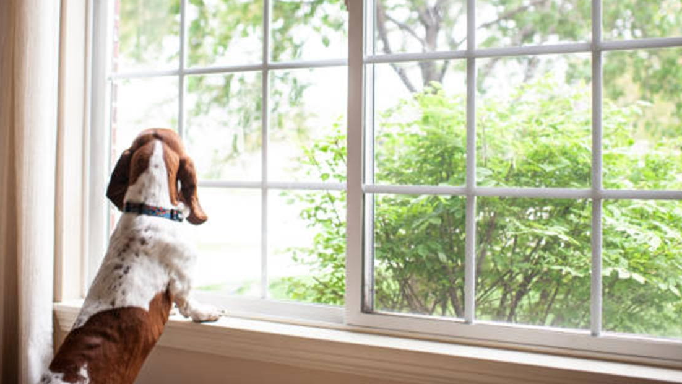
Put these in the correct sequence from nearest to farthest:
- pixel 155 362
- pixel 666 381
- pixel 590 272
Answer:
1. pixel 666 381
2. pixel 590 272
3. pixel 155 362

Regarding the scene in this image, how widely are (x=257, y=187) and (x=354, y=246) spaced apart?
0.40 metres

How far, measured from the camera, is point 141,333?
4.10 ft

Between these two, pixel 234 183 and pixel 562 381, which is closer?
pixel 562 381

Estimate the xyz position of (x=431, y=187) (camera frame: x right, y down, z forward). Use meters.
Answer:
(0.24, -0.01, 1.53)

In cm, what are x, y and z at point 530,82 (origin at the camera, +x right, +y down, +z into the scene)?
(50, -29, 152)

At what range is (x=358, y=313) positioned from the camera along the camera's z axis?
159cm

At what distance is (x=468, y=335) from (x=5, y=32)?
1.60m

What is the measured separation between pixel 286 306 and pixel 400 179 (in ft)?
1.72

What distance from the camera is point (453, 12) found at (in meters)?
1.56

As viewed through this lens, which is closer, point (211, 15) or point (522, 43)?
point (522, 43)

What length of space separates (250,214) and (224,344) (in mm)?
426

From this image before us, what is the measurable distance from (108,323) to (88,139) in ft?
3.11

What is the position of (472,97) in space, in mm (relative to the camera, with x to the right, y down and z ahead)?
(345, -247, 1501)

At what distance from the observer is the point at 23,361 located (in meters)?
1.70

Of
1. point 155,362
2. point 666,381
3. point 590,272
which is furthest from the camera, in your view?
point 155,362

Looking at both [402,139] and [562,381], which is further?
[402,139]

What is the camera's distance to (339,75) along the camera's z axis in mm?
1720

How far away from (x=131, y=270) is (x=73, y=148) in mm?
822

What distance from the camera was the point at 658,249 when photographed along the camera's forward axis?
4.51 ft

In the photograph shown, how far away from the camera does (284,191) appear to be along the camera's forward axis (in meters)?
1.79

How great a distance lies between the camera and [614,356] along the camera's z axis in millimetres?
1325

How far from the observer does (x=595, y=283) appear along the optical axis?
137cm
